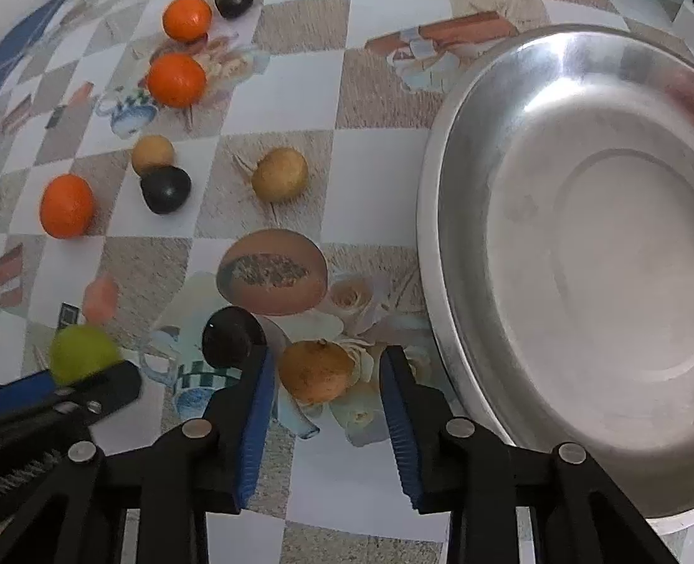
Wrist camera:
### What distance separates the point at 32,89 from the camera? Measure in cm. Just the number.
26.7

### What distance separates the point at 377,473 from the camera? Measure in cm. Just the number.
14.0

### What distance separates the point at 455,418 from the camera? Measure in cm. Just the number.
8.4

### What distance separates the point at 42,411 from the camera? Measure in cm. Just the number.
8.5

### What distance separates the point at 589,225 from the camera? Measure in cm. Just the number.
14.8

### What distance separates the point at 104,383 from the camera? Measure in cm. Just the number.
12.7

